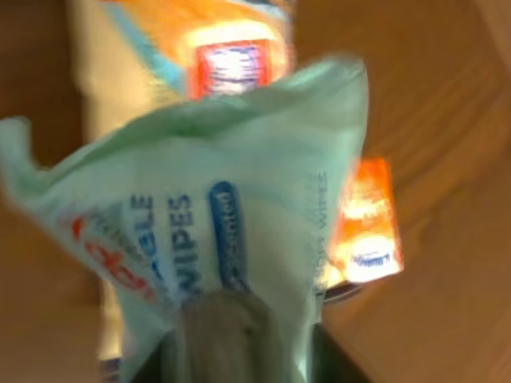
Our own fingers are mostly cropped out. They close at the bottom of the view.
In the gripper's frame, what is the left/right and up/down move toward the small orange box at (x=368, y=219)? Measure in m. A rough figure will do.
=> Right 0.08 meters, then down 0.04 meters
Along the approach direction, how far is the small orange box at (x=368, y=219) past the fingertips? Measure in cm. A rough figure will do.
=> 16 centimeters
